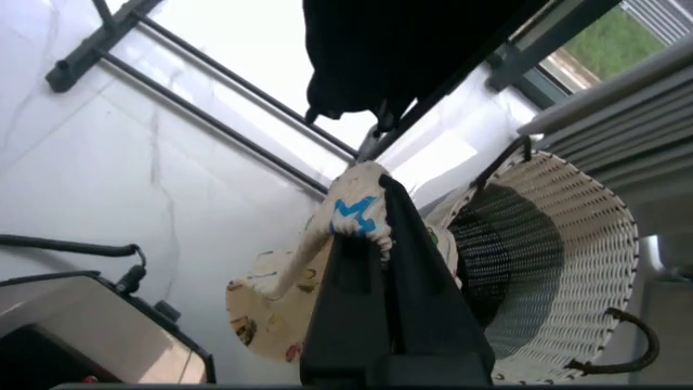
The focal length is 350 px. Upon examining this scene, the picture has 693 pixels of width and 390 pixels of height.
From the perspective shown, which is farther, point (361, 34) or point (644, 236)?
point (644, 236)

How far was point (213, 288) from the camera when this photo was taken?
795 millimetres

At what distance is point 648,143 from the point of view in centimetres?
93.7

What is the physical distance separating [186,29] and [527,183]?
918mm

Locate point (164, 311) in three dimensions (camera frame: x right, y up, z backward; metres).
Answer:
(-0.355, -0.226, -0.675)

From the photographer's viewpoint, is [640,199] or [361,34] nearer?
[361,34]

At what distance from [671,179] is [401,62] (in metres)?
0.973

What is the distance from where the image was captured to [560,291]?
2.349ft

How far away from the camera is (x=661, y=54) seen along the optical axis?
2.722 feet

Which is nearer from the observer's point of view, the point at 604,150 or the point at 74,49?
the point at 74,49

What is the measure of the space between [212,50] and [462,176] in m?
0.802

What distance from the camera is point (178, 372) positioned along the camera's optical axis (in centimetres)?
53.8

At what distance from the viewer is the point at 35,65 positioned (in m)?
0.787

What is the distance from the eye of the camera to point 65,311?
0.517m

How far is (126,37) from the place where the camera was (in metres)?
0.868

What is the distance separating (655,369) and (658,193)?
1.787 ft

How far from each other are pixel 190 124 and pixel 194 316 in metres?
0.458

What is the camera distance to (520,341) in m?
0.679

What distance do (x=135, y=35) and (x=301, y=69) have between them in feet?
1.395

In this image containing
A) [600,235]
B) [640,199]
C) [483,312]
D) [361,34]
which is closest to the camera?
[361,34]

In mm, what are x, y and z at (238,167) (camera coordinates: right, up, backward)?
(-269, 69, -876)

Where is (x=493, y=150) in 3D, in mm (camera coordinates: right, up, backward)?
(477, 147, -1141)

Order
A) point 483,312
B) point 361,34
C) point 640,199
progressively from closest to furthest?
point 361,34, point 483,312, point 640,199
